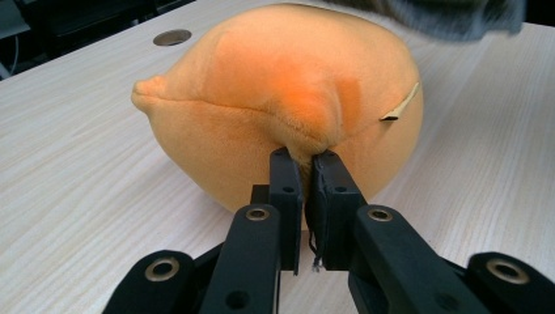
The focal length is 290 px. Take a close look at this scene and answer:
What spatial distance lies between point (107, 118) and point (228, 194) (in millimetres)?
197

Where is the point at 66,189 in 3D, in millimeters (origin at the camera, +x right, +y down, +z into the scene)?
(-151, 23, 201)

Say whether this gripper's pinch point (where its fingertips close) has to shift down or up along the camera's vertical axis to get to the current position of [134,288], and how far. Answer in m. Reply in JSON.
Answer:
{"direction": "down", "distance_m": 0.017}

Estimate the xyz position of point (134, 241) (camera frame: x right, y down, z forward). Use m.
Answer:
(-0.086, 0.051, 0.170)

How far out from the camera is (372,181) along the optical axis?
0.412 feet

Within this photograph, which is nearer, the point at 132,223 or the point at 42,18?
the point at 132,223

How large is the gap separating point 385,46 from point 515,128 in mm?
168

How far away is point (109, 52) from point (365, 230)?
39.8cm

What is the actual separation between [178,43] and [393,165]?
1.070 feet

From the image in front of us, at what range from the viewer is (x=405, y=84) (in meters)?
0.120

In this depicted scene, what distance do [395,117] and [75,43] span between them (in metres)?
1.355

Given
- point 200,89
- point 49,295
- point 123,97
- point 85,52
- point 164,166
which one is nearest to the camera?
point 200,89

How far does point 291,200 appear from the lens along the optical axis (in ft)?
0.249

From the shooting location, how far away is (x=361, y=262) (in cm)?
7.1

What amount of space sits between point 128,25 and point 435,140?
1347 millimetres

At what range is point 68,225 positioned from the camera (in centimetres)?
18.0

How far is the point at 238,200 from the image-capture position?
0.398 feet

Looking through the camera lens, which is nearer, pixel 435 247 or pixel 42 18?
pixel 435 247

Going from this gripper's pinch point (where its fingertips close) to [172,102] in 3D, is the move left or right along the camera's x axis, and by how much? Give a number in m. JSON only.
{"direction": "left", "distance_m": 0.049}

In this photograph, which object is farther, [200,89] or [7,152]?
[7,152]

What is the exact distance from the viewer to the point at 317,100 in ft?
0.305

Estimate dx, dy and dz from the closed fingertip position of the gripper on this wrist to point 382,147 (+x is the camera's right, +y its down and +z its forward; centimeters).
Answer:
(3.3, -1.2, 0.1)

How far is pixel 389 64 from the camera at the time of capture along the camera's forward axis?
0.380ft

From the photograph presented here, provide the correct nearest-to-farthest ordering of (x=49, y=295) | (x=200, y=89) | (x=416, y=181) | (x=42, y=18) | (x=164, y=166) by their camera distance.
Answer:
(x=200, y=89)
(x=49, y=295)
(x=416, y=181)
(x=164, y=166)
(x=42, y=18)

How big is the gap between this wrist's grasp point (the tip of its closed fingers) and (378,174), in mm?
37

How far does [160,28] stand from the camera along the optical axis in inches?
15.69

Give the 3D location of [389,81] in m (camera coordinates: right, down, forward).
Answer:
(0.044, -0.030, 0.113)
